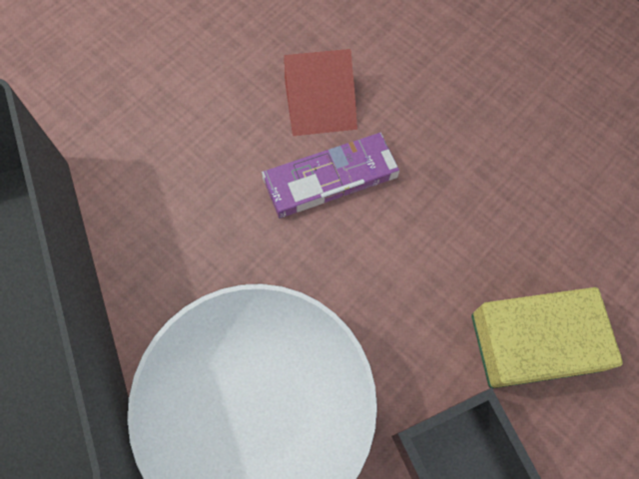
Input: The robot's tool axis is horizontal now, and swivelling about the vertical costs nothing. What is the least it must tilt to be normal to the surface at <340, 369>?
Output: 41 deg.
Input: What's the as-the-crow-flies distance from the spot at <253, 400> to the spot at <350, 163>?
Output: 8in.
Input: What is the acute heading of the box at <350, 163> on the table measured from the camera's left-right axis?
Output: 22 deg.
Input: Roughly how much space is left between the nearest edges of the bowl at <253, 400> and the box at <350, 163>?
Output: 3in.
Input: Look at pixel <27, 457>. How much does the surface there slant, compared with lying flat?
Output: 0 deg.
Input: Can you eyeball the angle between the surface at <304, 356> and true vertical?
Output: 58 deg.
